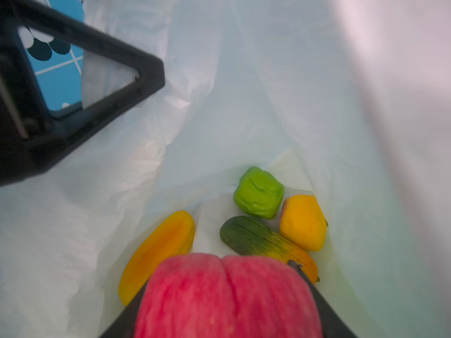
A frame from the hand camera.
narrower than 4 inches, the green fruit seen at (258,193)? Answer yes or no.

yes

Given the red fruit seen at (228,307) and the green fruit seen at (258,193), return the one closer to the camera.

the red fruit

